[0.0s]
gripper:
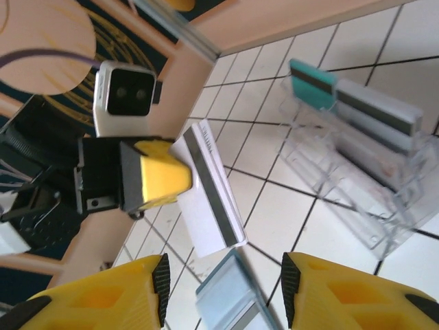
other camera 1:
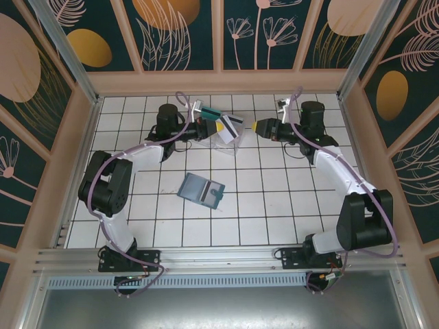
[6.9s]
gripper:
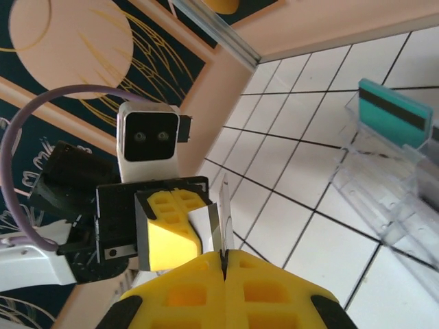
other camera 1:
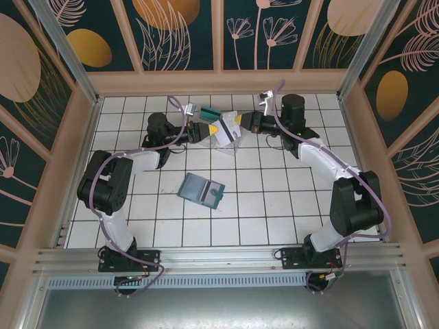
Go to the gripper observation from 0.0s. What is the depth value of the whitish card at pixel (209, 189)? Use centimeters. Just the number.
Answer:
18.5
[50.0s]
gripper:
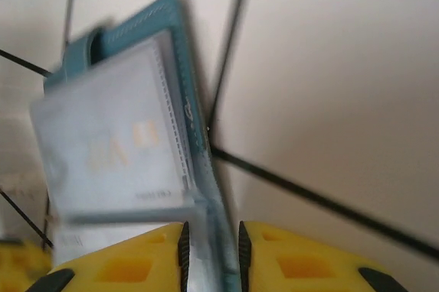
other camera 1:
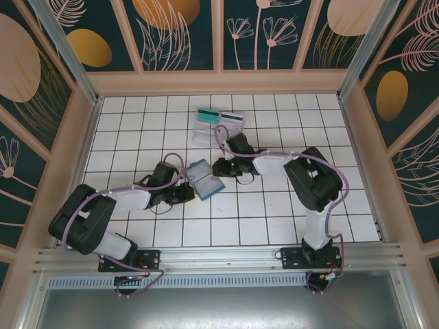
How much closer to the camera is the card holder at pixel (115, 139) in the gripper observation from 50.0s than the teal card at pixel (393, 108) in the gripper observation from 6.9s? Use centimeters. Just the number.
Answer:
11.3
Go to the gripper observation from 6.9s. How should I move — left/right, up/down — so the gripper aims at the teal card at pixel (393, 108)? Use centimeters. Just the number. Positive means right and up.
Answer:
[+15.3, +1.2]
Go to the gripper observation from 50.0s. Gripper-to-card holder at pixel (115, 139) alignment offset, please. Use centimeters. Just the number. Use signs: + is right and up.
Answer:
[-4.0, +1.1]
